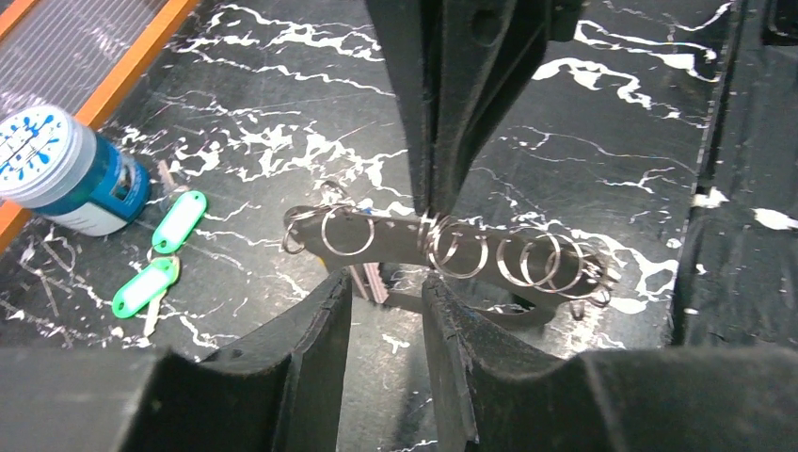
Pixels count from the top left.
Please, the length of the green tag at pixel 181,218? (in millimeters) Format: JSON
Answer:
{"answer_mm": 50}
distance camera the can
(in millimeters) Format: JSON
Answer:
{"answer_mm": 244}
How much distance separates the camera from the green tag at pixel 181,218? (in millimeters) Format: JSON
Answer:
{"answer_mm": 285}
